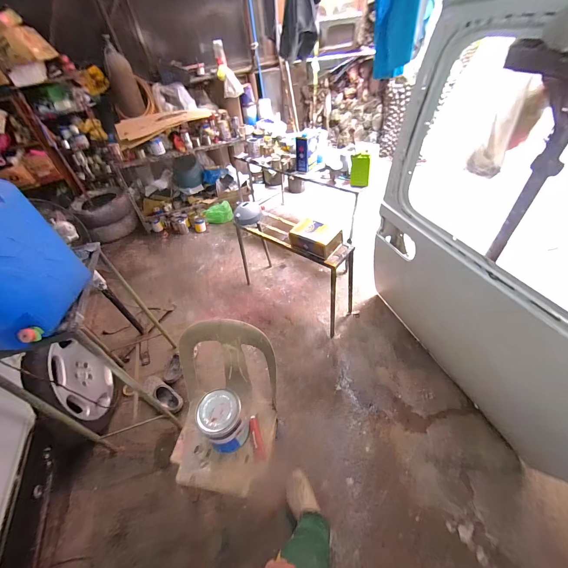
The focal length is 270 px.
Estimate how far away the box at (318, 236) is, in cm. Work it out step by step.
Endpoints: (291, 228), (337, 248)
Actual size ≈ 27.4 cm
Size in pixels = √((337 - 291)² + (248 - 228)²) = 50 px
Distance from the camera = focal length × actual size / size in pixels = 270 × 27.4 / 50 = 148.0 cm
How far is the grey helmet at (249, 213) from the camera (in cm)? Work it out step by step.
Endpoints: (233, 213), (262, 213)
Actual size ≈ 18.5 cm
Size in pixels = 262 - 233 = 29 px
Distance from the camera = focal length × actual size / size in pixels = 270 × 18.5 / 29 = 172.2 cm
